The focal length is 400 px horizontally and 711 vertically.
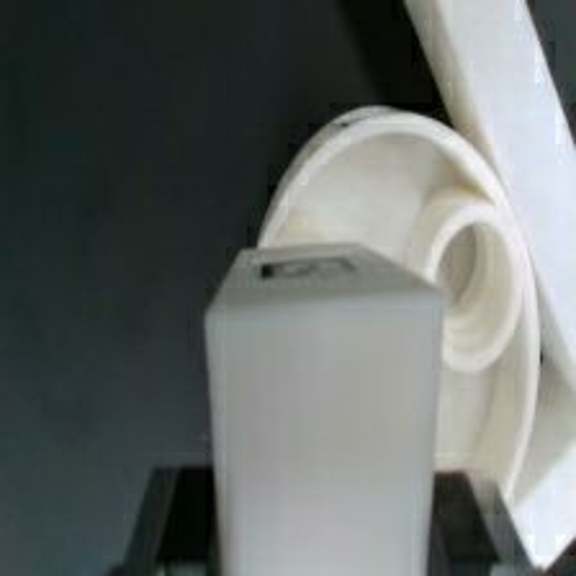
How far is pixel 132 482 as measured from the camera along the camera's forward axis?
178mm

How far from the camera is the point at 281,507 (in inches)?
2.90

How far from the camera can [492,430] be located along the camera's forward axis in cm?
15.5

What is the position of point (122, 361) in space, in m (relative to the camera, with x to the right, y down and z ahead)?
(-0.071, 0.018, 0.169)

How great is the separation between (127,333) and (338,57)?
0.341 ft

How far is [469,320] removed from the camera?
0.151 meters

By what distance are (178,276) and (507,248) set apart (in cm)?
12.0

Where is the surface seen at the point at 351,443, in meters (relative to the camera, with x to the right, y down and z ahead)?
(0.010, 0.016, 0.072)

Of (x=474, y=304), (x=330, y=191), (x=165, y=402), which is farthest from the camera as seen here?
(x=165, y=402)

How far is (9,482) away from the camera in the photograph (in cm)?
17.9

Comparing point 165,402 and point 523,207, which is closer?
point 523,207

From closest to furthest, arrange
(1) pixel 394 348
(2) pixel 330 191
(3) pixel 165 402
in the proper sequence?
1. (1) pixel 394 348
2. (2) pixel 330 191
3. (3) pixel 165 402

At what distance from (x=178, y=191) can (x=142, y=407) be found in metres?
0.055

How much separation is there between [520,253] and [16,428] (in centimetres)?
20.0

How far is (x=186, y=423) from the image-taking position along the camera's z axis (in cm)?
17.3

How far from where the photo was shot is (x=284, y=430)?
0.071 metres

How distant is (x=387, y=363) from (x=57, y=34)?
0.141 metres

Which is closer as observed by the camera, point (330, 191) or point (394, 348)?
point (394, 348)

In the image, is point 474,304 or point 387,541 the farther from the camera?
point 474,304

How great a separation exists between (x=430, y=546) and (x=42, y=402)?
0.162m

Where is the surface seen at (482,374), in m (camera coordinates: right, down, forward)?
(0.072, 0.019, 0.155)

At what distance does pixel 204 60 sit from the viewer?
0.149 m

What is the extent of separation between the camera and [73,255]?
6.37 inches
